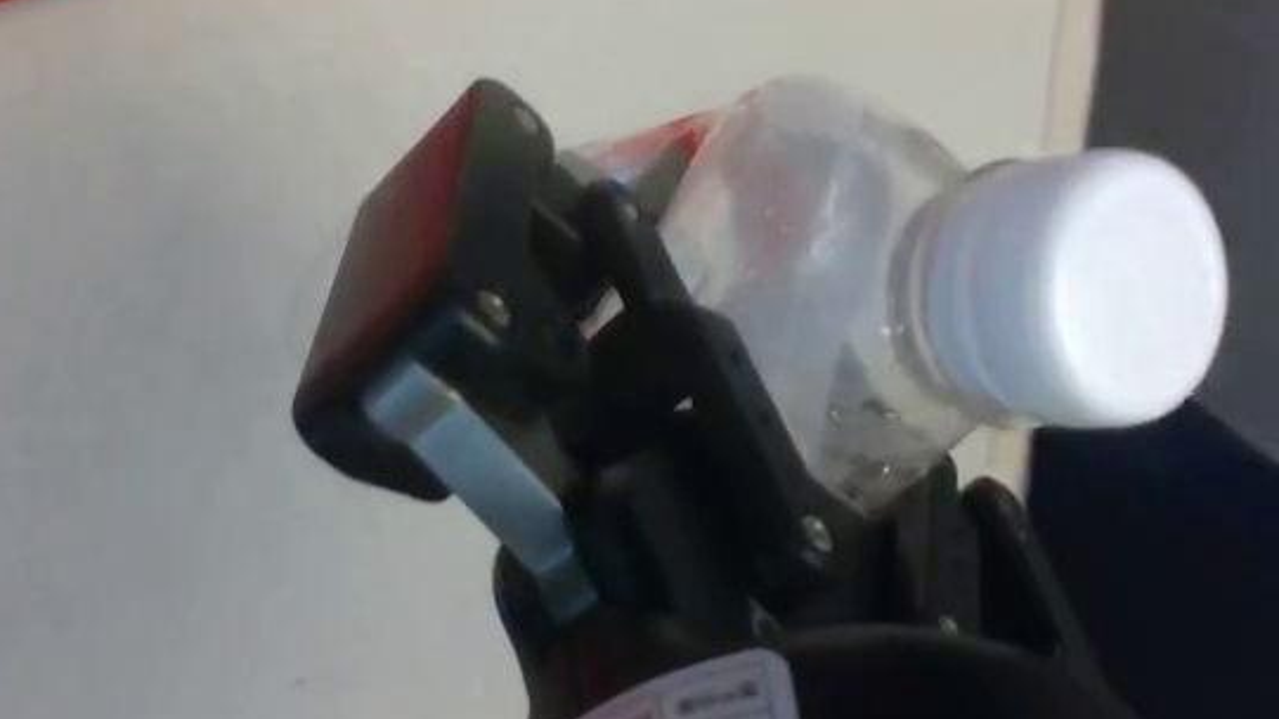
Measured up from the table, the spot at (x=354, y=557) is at 0.000 meters.
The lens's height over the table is 0.434 meters.
